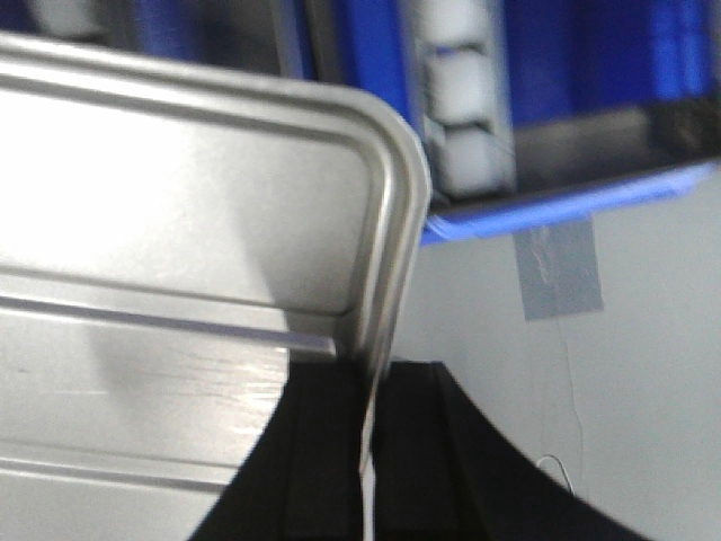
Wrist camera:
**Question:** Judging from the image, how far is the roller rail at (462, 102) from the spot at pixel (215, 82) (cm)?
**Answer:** 17.6

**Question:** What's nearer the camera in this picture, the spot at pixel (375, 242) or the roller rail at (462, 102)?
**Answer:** spot at pixel (375, 242)

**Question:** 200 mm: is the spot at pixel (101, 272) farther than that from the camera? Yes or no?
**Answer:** no

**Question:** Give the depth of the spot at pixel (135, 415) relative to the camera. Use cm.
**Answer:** 13.9

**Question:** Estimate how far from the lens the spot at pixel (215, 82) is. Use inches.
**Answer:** 4.4

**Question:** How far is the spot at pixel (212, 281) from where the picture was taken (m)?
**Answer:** 0.127

